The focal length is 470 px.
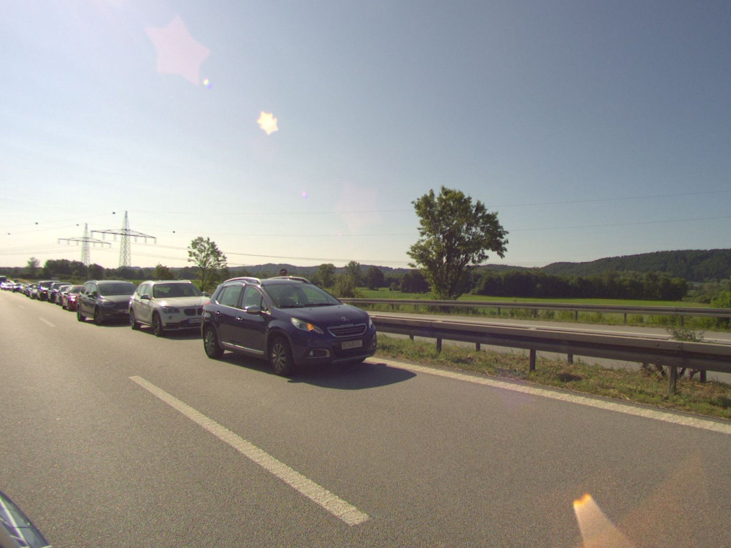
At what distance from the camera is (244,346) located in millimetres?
8122

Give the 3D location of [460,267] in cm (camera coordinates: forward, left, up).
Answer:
(3190, -654, 47)

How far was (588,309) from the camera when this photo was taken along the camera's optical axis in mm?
19480

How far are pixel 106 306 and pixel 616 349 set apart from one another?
55.3 feet

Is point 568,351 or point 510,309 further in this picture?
point 510,309

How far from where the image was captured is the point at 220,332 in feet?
28.7

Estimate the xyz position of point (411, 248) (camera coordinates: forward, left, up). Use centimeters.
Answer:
(3169, -315, 170)

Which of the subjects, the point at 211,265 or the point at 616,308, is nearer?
the point at 616,308

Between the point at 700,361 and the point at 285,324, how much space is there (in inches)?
213

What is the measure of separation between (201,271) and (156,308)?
198 ft

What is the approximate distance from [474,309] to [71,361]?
75.6 ft

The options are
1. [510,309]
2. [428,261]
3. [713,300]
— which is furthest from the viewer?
[428,261]

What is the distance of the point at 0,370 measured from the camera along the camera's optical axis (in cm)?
826

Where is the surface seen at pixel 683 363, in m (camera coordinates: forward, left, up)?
(5.29, -3.65, -0.99)

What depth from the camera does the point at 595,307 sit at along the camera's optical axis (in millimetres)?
19301

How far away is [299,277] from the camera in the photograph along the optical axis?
9.09 m

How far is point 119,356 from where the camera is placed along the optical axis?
32.3ft

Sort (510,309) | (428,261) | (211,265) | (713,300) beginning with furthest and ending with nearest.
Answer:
1. (211,265)
2. (428,261)
3. (510,309)
4. (713,300)

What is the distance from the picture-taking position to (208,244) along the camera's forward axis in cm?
7189

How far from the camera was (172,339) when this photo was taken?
12646 millimetres

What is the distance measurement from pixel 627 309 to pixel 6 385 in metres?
19.3

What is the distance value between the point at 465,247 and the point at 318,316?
22.9 metres

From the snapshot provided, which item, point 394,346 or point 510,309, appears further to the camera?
point 510,309
